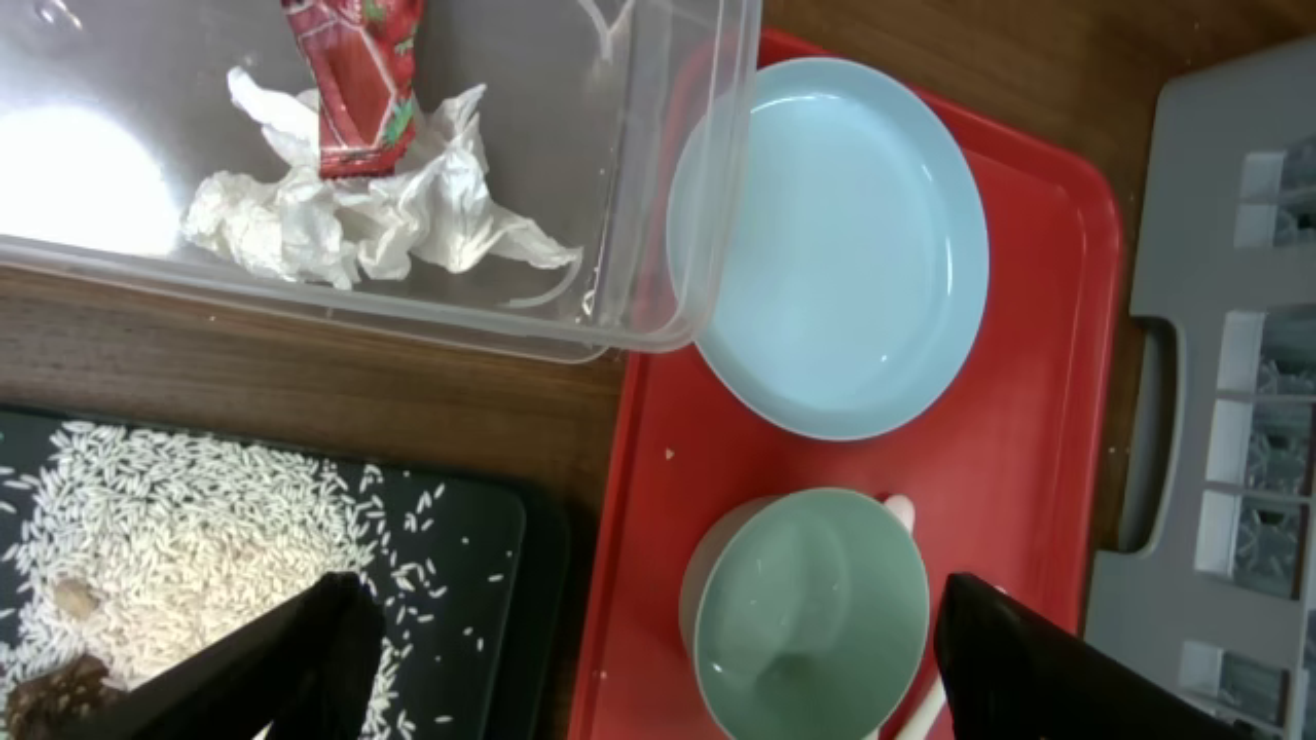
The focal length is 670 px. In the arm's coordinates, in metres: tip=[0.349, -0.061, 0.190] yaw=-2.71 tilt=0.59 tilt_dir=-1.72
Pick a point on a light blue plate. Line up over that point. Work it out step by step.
Light blue plate: pixel (837, 336)
Where the gripper would land: (492, 463)
Gap right in the image ≈ 0.172 m
Gap up in the image ≈ 0.062 m
Image right, in the arm's axes = (cos(yaw), sin(yaw)) = (cos(-2.71), sin(-2.71)) = (-0.908, -0.418)
Image up, in the arm's axes = (-sin(yaw), cos(yaw)) = (0.418, -0.908)
Move = gap right × image right + gap up × image up = 0.172 × (-0.908, -0.418) + 0.062 × (0.418, -0.908) = (-0.130, -0.128) m
New position = tip + move = (0.349, -0.061) + (-0.130, -0.128) = (0.219, -0.189) m
Length of the move = √((-0.130)² + (-0.128)²) = 0.182 m
Already lined up (within 0.02 m)? 0.182 ≥ 0.02, so no
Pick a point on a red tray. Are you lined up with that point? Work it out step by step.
Red tray: pixel (990, 461)
Where the gripper would land: (492, 463)
Gap right in the image ≈ 0.280 m
Gap up in the image ≈ -0.006 m
Image right, in the arm's axes = (cos(yaw), sin(yaw)) = (cos(-2.71), sin(-2.71)) = (-0.908, -0.418)
Image up, in the arm's axes = (-sin(yaw), cos(yaw)) = (0.418, -0.908)
Move = gap right × image right + gap up × image up = 0.280 × (-0.908, -0.418) + (-0.006) × (0.418, -0.908) = (-0.257, -0.112) m
New position = tip + move = (0.349, -0.061) + (-0.257, -0.112) = (0.092, -0.173) m
Length of the move = √((-0.257)² + (-0.112)²) = 0.280 m
Lined up (within 0.02 m)? 0.280 ≥ 0.02, so no
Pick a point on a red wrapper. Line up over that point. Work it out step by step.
Red wrapper: pixel (354, 33)
Where the gripper would land: (492, 463)
Gap right in the image ≈ -0.055 m
Gap up in the image ≈ 0.153 m
Image right, in the arm's axes = (cos(yaw), sin(yaw)) = (cos(-2.71), sin(-2.71)) = (-0.908, -0.418)
Image up, in the arm's axes = (-sin(yaw), cos(yaw)) = (0.418, -0.908)
Move = gap right × image right + gap up × image up = -0.055 × (-0.908, -0.418) + 0.153 × (0.418, -0.908) = (0.114, -0.116) m
New position = tip + move = (0.349, -0.061) + (0.114, -0.116) = (0.463, -0.177) m
Length of the move = √(0.114² + (-0.116)²) = 0.163 m
Already lined up (within 0.02 m)? 0.163 ≥ 0.02, so no
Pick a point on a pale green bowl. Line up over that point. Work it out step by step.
Pale green bowl: pixel (807, 609)
Where the gripper would land: (492, 463)
Gap right in the image ≈ 0.155 m
Gap up in the image ≈ -0.077 m
Image right, in the arm's axes = (cos(yaw), sin(yaw)) = (cos(-2.71), sin(-2.71)) = (-0.908, -0.418)
Image up, in the arm's axes = (-sin(yaw), cos(yaw)) = (0.418, -0.908)
Move = gap right × image right + gap up × image up = 0.155 × (-0.908, -0.418) + (-0.077) × (0.418, -0.908) = (-0.173, 0.005) m
New position = tip + move = (0.349, -0.061) + (-0.173, 0.005) = (0.176, -0.056) m
Length of the move = √((-0.173)² + 0.005²) = 0.173 m
Already lined up (within 0.02 m)? 0.173 ≥ 0.02, so no
